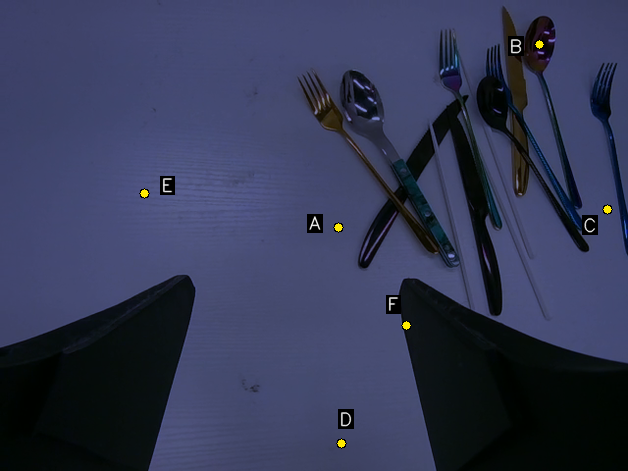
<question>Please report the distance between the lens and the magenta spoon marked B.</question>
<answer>about 15.8 inches</answer>
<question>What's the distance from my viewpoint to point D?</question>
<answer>about 13.1 inches</answer>
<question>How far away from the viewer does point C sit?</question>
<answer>about 16.0 inches</answer>
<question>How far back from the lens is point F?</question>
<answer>about 5.6 inches</answer>
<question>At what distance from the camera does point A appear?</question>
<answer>about 14.2 inches</answer>
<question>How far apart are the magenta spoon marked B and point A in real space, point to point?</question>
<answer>about 11.6 inches</answer>
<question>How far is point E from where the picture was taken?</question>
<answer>about 13.3 inches</answer>
